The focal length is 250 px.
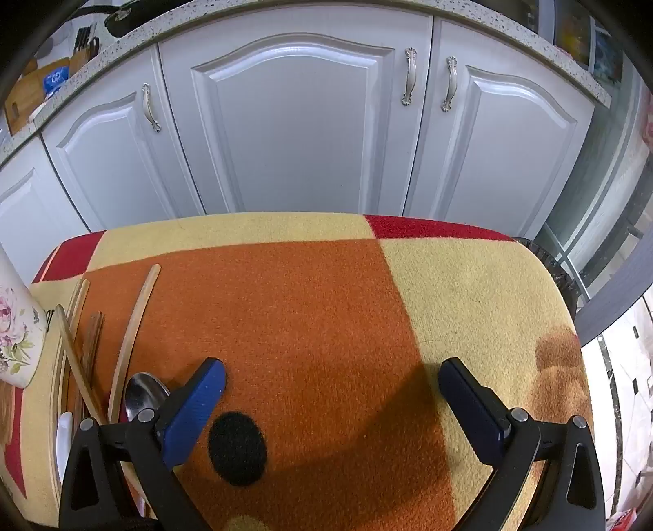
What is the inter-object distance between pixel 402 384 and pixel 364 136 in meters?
0.41

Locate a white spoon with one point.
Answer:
(63, 441)

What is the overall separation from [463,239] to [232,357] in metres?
0.17

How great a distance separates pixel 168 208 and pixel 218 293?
50.4cm

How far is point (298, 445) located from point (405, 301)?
0.09 m

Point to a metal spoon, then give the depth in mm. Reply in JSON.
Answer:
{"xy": [143, 394], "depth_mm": 81}

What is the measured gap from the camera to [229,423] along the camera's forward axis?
9.7cm

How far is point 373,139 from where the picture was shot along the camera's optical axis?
381 mm

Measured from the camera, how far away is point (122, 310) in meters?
0.13

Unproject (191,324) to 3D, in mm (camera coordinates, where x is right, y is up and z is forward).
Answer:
(-77, -19, 126)

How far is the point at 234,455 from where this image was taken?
88 mm

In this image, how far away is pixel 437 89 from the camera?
11.30 inches

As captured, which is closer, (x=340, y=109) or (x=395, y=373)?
(x=395, y=373)

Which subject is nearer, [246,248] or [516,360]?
[516,360]

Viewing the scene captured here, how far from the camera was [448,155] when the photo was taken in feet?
1.28

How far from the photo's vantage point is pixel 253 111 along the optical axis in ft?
1.08

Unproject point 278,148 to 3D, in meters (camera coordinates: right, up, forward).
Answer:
(-0.091, 0.253, 0.395)

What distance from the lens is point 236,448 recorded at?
0.09 metres

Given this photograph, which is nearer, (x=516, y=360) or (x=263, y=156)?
(x=516, y=360)
